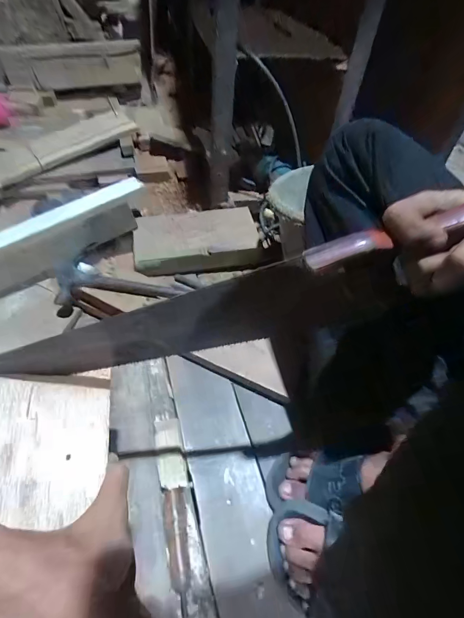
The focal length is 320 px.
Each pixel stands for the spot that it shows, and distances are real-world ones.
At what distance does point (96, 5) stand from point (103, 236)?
100.4cm

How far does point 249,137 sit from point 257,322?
912 millimetres

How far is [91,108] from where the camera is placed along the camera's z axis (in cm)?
109.0

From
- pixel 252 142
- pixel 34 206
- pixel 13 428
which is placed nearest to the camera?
pixel 13 428

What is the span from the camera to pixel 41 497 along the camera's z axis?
0.852ft

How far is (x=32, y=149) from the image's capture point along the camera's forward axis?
0.807 metres

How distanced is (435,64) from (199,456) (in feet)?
2.959

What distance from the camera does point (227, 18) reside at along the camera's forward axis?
1.820ft

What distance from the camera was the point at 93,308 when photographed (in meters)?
0.621

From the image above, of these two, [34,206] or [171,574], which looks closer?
[171,574]

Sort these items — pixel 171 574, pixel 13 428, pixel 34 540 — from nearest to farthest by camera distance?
pixel 34 540
pixel 13 428
pixel 171 574

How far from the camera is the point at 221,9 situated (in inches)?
20.45

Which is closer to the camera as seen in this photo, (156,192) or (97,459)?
(97,459)

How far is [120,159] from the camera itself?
85.9 cm

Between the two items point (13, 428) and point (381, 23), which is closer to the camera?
point (13, 428)

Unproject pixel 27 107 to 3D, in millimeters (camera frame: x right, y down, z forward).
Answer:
(-639, -633, 995)

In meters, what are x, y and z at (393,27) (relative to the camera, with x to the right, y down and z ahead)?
(0.301, -0.526, 0.593)

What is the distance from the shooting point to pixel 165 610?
1.234ft

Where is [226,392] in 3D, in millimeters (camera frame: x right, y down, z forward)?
(-10, 146, 554)

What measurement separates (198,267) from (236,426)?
1.158 ft

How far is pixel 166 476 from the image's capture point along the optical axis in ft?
1.495

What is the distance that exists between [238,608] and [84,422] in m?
0.313

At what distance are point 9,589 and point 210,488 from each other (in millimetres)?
315
